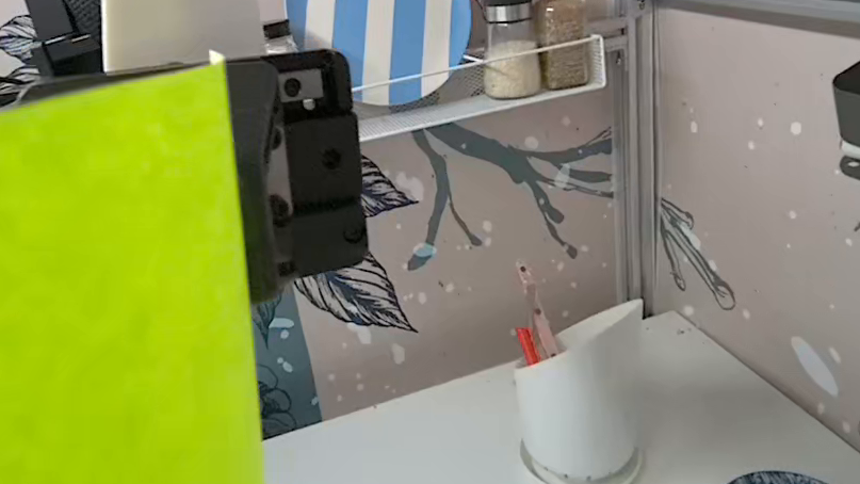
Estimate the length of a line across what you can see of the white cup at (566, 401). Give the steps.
Real span ~ 10.5 cm
Edge pixels: (518, 401), (634, 401)
Apparent span = 634 - 518 = 116 px
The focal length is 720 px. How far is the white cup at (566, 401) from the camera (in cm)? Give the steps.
Distance = focal length * real span / apparent span = 720 * 10.5 / 116 = 65.2 cm
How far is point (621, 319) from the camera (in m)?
0.625
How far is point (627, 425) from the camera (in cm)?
67.1
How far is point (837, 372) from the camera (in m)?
0.723
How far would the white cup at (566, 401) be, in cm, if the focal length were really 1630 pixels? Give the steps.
Distance = focal length * real span / apparent span = 1630 * 10.5 / 116 = 147.5 cm
